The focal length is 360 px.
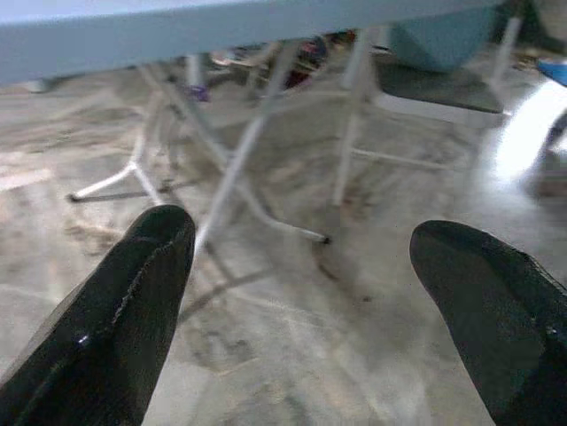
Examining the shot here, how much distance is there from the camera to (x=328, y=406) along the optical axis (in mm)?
788

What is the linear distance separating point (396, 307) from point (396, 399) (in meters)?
0.239

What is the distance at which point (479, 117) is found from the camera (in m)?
0.963

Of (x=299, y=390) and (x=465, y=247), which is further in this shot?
(x=299, y=390)

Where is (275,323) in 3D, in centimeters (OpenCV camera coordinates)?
(-2.6, 27.9, 90.1)

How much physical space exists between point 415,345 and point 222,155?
66.9 cm

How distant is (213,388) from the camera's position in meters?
0.787

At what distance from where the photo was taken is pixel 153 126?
984mm

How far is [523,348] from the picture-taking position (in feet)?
0.205

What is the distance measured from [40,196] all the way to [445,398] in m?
1.247

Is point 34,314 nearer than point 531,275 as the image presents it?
No

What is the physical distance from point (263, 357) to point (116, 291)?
847 millimetres

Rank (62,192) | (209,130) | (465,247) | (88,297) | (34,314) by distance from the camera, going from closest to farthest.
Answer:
(88,297), (465,247), (209,130), (34,314), (62,192)

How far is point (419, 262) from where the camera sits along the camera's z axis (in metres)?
0.101

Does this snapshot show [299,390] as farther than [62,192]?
No

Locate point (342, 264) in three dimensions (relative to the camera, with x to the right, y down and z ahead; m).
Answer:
(0.167, 0.152, 1.057)

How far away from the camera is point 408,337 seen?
91.8cm

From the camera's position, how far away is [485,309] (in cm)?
7.2

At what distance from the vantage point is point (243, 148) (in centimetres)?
73.3

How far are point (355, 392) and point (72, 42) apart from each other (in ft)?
2.720

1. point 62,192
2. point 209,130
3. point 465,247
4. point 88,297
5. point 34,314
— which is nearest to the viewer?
point 88,297

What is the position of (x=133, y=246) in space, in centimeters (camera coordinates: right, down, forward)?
(-3.1, 0.7, 7.4)

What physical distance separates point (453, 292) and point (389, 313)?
3.088 ft
